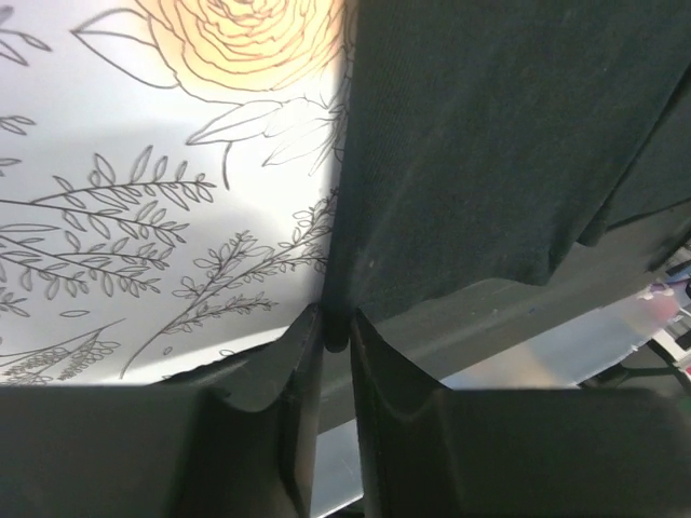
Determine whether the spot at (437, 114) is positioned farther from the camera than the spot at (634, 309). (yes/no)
no
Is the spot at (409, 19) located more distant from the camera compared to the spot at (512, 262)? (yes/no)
no
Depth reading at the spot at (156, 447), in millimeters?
roughly 31 millimetres
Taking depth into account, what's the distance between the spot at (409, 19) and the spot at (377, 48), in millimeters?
roughly 8 millimetres
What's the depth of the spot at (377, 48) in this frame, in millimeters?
roughly 81 millimetres
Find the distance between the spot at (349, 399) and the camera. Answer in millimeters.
roughly 241 millimetres
